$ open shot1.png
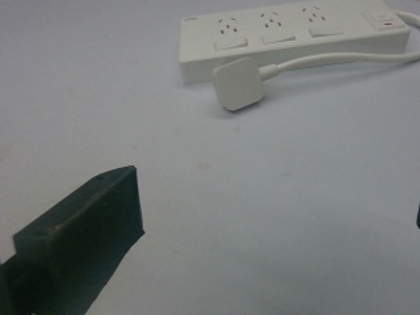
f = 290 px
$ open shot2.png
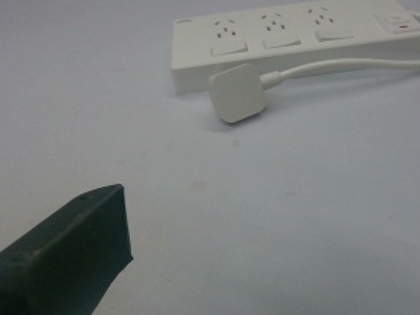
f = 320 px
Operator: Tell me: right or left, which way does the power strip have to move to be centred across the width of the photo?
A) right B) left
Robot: B
